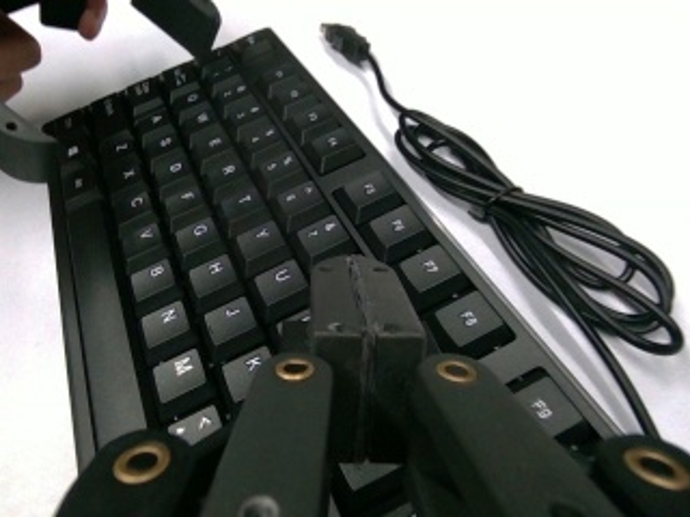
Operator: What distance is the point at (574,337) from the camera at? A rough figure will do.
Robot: It's about 6 in away.
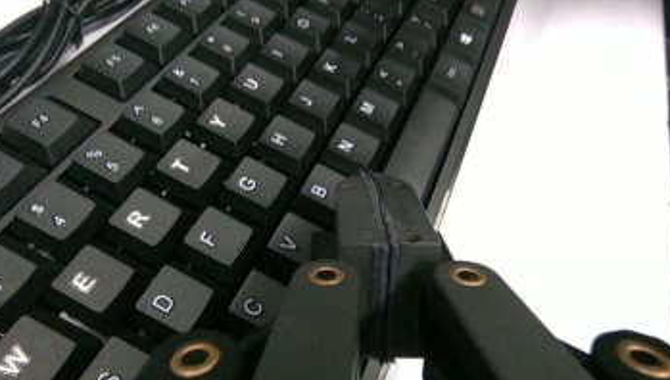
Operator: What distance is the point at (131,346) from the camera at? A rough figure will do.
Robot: It's about 4 in away.
